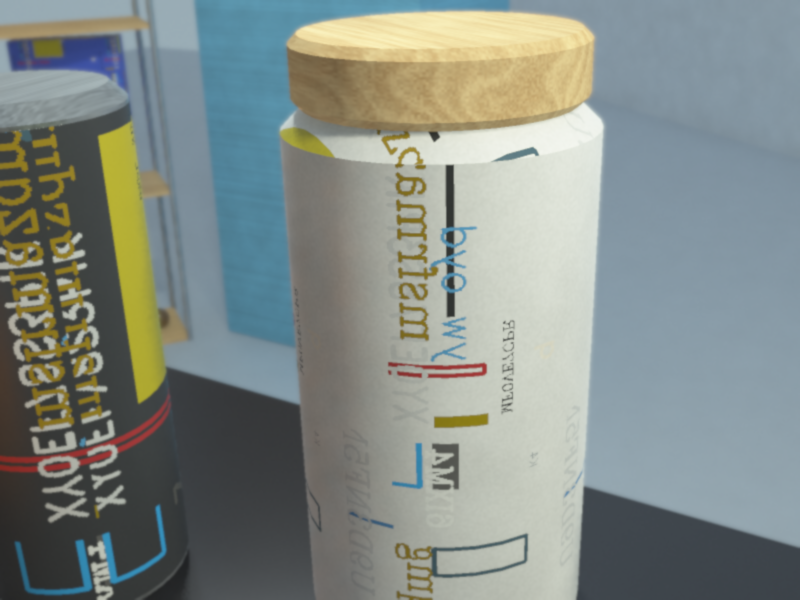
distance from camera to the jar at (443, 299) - 0.18 metres
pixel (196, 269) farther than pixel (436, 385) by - 2.16 metres
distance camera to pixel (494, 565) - 0.21 metres
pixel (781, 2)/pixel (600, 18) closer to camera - pixel (781, 2)
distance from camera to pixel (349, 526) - 0.22 metres
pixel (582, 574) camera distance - 0.26 metres
